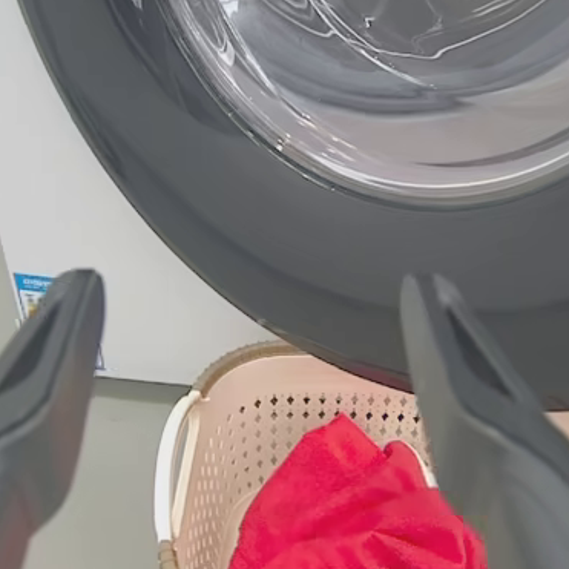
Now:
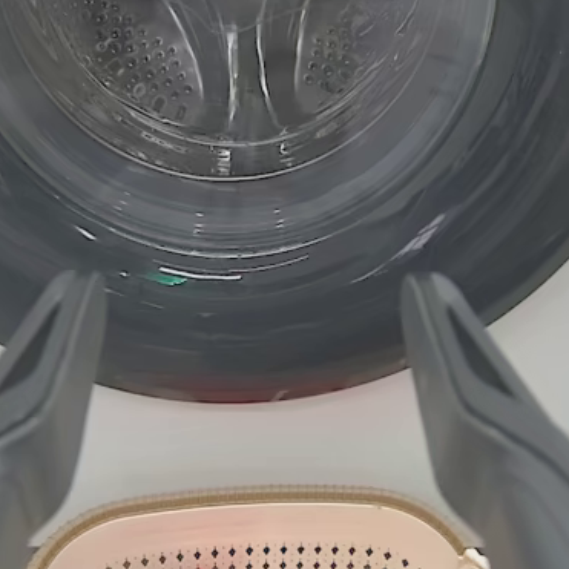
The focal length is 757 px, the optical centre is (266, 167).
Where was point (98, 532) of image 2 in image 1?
[253, 367]
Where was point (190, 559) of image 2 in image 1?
[332, 403]
